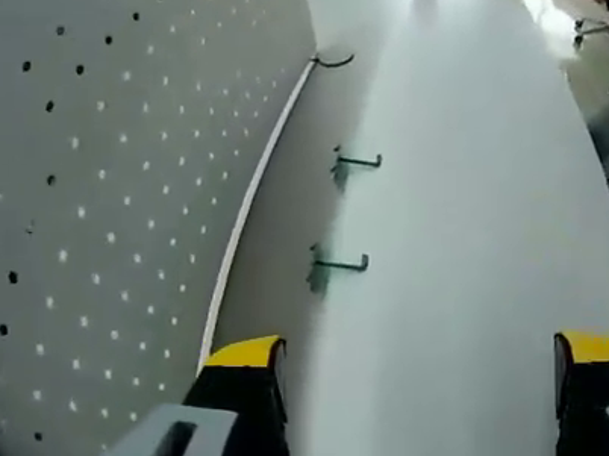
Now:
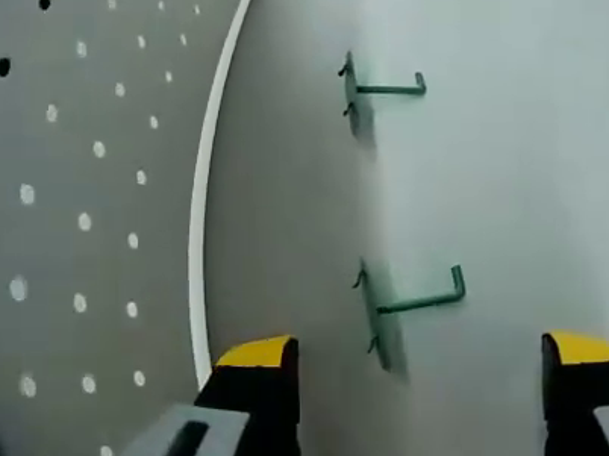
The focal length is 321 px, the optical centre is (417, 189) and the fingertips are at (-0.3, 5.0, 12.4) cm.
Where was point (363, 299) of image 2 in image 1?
[313, 256]
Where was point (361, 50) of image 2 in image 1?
[353, 138]
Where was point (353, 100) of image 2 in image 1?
[338, 164]
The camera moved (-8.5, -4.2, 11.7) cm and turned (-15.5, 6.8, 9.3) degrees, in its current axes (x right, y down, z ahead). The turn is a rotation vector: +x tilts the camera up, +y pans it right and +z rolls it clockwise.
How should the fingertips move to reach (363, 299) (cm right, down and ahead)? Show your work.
Same point in image 1: (313, 256)
Lens distortion: small
Without the rotation = (313, 256) rotated by (15.5, -6.8, -9.3) degrees = (278, 189)
Shift in y = 189 − 299 = -110 px
Pixels from centre = 189 − 189 = 0 px
Depth = (focal length × move down − pixels from centre × move ahead) ÷ shift = (321 × (-4.2) − 0 × 11.7) ÷ (-110) = (-1348.2 − 0) ÷ (-110) = -1348.2 ÷ (-110) = 12.3 cm
Right of the camera ≈ -2.2 cm
Down from the camera ≈ 4.4 cm
From the fingertips = (right, down, depth) − fingertips = (-2.2, 4.4, 12.3) − (-0.3, 5.0, 12.4) = (-1.9, -0.6, -0.1) cm
Between the fingers? yes
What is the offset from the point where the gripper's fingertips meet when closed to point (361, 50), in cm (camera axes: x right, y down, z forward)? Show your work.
Same point in image 1: (353, 138)
Lens distortion: small
Without the rotation = (353, 138) rotated by (15.5, -6.8, -9.3) degrees = (289, 55)
Shift in x = 289 − 361 = -72 px
Pixels from centre = 289 − 417 = -128 px
Depth = (focal length × move right − pixels from centre × move ahead) ÷ shift = (321 × (-8.5) − (-128) × 11.7) ÷ (-72) = (-2728.5 − (-1497.6)) ÷ (-72) = -1230.9 ÷ (-72) = 17.1 cm
Right of the camera ≈ -3.2 cm
Down from the camera ≈ -8.0 cm
From the fingertips = (right, down, depth) − fingertips = (-3.2, -8.0, 17.1) − (-0.3, 5.0, 12.4) = (-2.9, -13.0, 4.7) cm
Between the fingers? no
